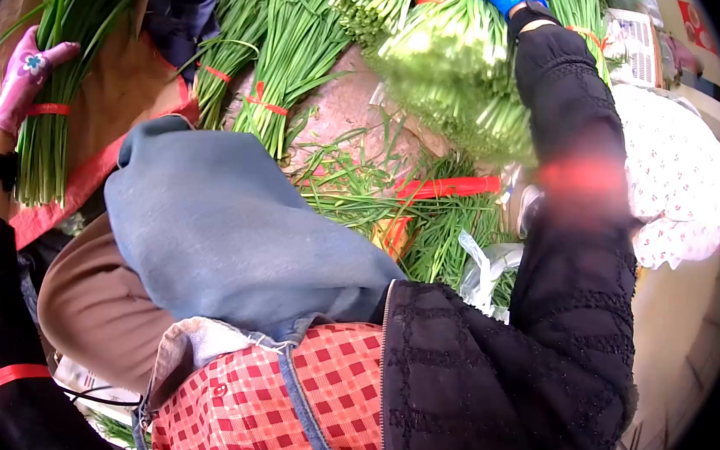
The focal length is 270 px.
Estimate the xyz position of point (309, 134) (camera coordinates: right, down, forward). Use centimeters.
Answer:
(-10.4, -18.6, 51.7)

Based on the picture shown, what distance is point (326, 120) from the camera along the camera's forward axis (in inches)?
20.39

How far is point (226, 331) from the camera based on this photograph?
0.511ft

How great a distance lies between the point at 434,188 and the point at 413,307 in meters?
0.524

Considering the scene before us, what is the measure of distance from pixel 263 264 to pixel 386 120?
1.578 ft

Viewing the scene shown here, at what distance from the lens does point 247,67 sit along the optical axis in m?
0.408

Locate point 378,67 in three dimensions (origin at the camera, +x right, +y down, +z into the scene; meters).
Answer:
(0.041, -0.317, 0.466)

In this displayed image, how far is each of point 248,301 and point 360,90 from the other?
48.7 centimetres

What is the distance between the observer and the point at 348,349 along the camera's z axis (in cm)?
16.9

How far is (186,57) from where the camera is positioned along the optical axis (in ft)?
0.951

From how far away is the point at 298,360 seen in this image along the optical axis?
0.165 metres

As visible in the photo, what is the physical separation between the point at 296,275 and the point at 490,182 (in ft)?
2.292

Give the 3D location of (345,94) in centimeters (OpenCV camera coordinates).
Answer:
(-2.9, -27.3, 50.7)

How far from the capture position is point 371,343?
169 millimetres

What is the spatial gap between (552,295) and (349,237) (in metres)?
0.176

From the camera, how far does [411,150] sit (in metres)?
0.618

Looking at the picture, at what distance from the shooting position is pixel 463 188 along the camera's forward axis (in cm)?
68.8
